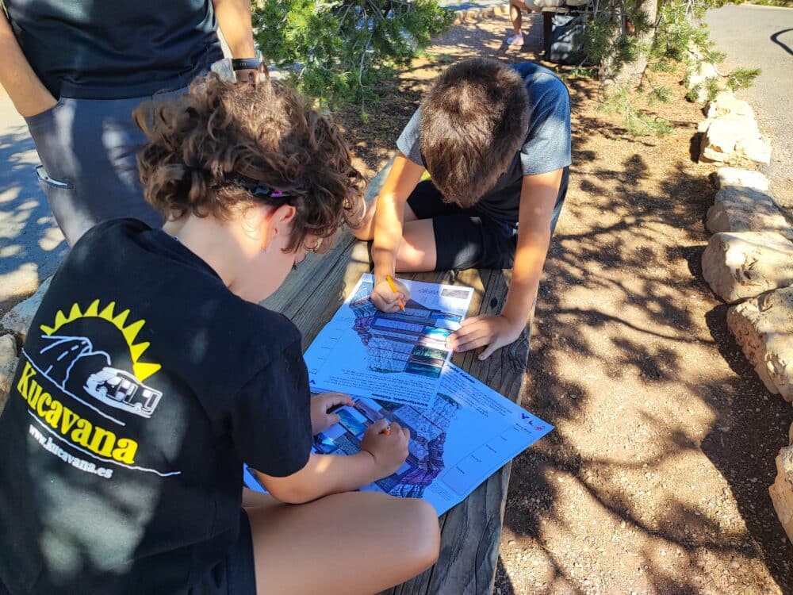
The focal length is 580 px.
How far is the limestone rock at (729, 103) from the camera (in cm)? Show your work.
Endpoints: (704, 108), (752, 108)
Physical size ~ 38.9 cm
Apparent size = 752 - 704 = 48 px
Distance from the camera = focal length * physical size / apparent size = 580 * 38.9 / 48 = 470.0 cm
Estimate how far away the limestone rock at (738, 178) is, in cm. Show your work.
Endpoints: (714, 177), (769, 181)
Physical size ~ 34.2 cm
Apparent size = sqrt((769 - 714)**2 + (181 - 177)**2) = 55 px
Distance from the camera = focal length * physical size / apparent size = 580 * 34.2 / 55 = 360.7 cm
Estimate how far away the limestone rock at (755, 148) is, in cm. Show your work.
Endpoints: (735, 150), (771, 150)
Physical size ~ 25.0 cm
Apparent size = 771 - 735 = 36 px
Distance from the camera = focal length * physical size / apparent size = 580 * 25.0 / 36 = 402.8 cm
